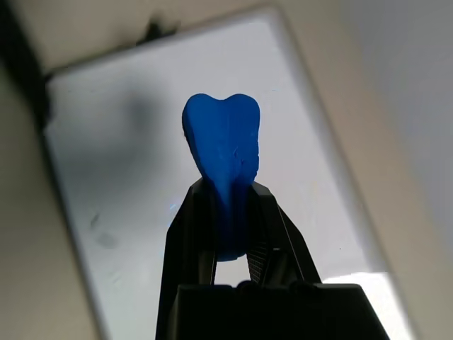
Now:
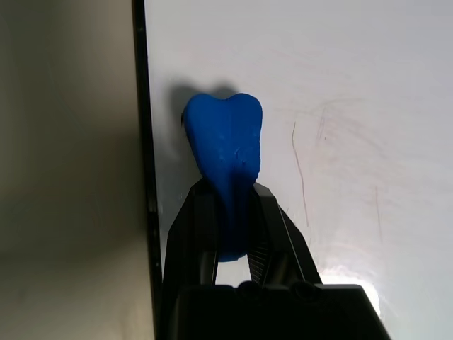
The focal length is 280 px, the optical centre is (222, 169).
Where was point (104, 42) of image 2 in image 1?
[30, 185]
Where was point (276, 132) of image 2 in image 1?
[158, 213]
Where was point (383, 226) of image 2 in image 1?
hidden
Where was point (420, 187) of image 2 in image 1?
hidden
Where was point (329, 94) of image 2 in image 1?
[190, 178]
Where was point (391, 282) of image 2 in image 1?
hidden
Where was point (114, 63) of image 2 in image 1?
[39, 196]
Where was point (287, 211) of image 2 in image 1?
hidden
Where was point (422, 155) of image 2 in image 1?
hidden
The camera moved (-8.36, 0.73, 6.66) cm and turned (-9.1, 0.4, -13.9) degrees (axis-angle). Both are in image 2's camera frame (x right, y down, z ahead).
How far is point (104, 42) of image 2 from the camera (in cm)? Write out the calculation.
Match in image 1: (30, 185)
Lens distortion: small
Corrected for the turn = (30, 185) rotated by (9.1, -0.4, 13.9) degrees = (31, 93)
Parallax in x = 31 - 104 = -73 px
Pixels from centre = 31 - 222 = -191 px
Depth = (focal length · move right - pixels from centre · move ahead) / parallax = (280 · (-8.36) - (-191) · 6.66) / (-73) = (-2340.8 - (-1272.06)) / (-73) = -1068.74 / (-73) = 14.6 cm
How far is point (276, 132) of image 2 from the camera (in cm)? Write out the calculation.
Match in image 1: (158, 213)
Lens distortion: small
Corrected for the turn = (158, 213) rotated by (9.1, -0.4, 13.9) degrees = (153, 152)
Parallax in x = 153 - 276 = -123 px
Pixels from centre = 153 - 222 = -69 px
Depth = (focal length · move right - pixels from centre · move ahead) / parallax = (280 · (-8.36) - (-69) · 6.66) / (-123) = (-2340.8 - (-459.54)) / (-123) = -1881.26 / (-123) = 15.3 cm
